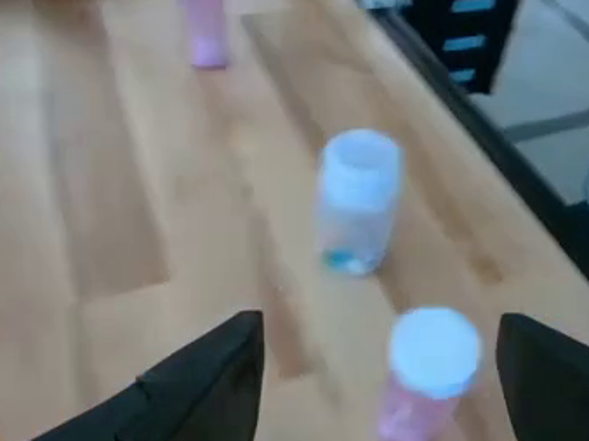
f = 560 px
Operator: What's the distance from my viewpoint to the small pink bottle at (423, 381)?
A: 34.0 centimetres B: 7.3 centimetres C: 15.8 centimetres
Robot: C
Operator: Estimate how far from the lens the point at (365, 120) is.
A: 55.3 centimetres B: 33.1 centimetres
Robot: B
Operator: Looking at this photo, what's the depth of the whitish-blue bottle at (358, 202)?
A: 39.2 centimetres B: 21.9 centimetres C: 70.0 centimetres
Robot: B
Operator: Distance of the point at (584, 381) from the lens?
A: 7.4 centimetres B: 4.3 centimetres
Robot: A
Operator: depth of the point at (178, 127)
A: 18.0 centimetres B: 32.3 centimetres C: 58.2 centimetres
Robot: B
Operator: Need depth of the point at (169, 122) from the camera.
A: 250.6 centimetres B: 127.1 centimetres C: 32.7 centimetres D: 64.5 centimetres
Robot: C
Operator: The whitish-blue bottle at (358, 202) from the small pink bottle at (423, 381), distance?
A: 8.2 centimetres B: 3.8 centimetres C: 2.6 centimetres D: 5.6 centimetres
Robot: A
